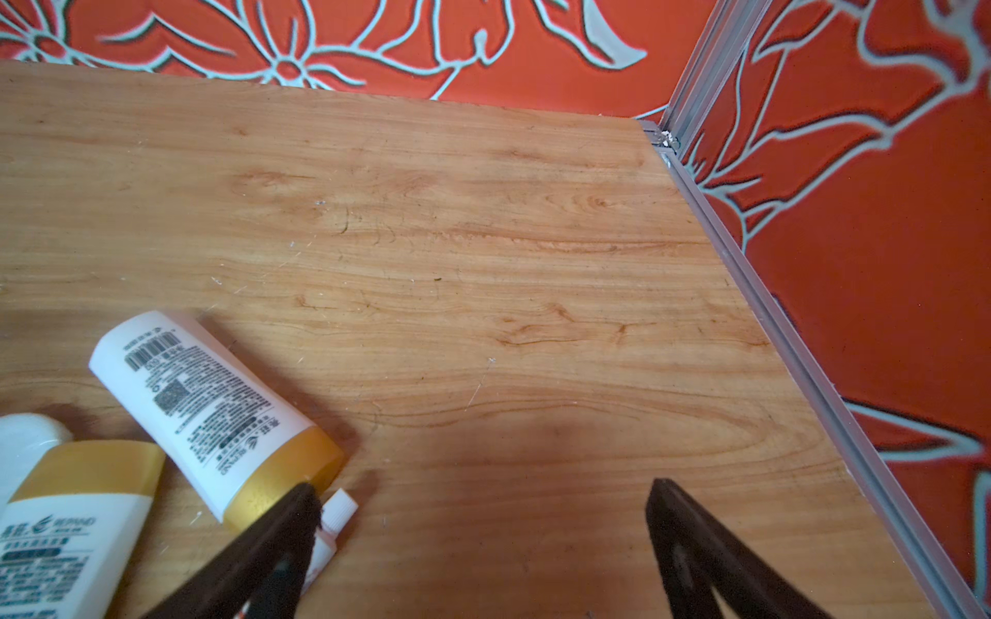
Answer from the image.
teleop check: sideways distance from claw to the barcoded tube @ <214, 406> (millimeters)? 114 millimeters left
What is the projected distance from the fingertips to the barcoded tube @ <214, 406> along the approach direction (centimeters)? 4.8 centimeters
